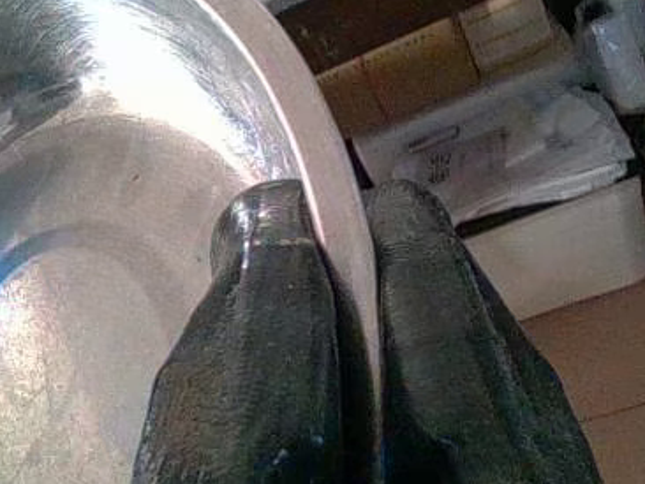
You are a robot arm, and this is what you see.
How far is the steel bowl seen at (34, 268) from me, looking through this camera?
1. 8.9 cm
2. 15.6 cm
2.
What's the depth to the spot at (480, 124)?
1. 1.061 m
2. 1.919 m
1.
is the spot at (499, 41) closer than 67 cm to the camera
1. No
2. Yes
1.
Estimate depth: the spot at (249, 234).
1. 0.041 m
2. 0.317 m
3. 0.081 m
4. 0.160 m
3.
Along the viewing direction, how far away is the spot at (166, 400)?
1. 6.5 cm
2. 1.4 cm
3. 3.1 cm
1.
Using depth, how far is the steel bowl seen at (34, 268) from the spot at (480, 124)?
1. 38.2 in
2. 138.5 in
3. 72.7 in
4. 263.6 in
1.
